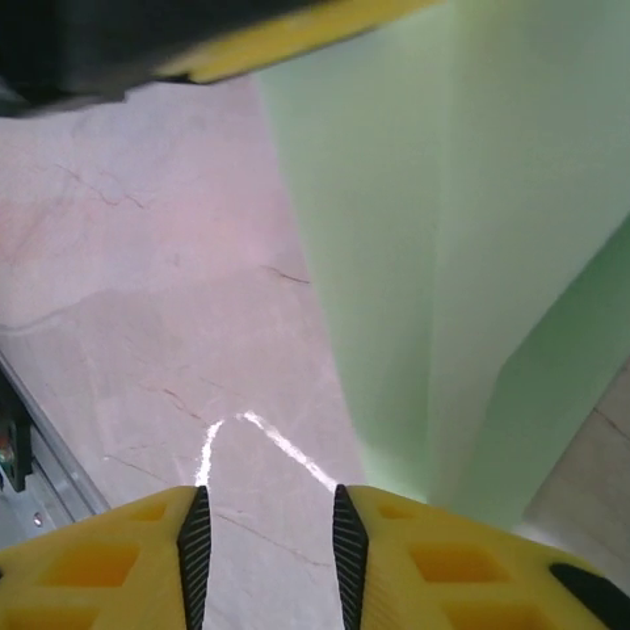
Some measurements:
With respect to the fingers, the sheet seen at (479, 198) is located on the right.
Only counting the approach direction, the sheet seen at (479, 198) is forward of the fingertip plane by 23 mm.
In the camera picture, the vertical way to aim at the sheet seen at (479, 198) is up.
